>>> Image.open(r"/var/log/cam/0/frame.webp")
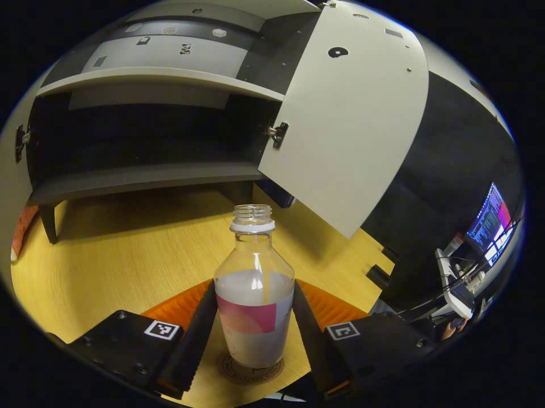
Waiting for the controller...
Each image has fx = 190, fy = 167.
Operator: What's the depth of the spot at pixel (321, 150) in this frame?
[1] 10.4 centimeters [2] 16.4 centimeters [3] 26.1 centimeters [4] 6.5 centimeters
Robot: 3
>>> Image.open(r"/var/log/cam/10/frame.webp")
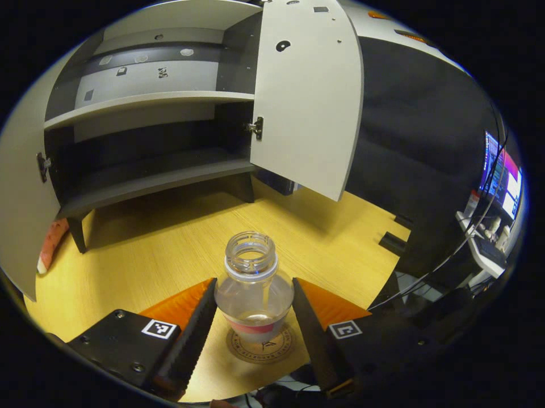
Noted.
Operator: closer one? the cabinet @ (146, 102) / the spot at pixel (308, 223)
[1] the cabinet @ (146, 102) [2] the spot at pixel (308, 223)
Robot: 1
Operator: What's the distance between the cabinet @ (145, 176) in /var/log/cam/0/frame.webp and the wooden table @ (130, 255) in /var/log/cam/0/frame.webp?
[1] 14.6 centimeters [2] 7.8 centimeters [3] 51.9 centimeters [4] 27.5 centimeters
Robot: 1
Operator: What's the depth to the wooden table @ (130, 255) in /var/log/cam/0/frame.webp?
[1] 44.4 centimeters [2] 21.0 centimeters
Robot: 2
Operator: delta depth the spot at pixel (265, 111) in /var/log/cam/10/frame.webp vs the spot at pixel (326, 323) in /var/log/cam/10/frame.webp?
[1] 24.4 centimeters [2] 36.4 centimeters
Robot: 1
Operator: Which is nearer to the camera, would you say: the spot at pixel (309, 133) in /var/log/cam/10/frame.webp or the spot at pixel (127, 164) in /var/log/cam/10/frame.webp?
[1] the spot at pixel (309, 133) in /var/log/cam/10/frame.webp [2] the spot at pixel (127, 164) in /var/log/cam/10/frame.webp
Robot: 1
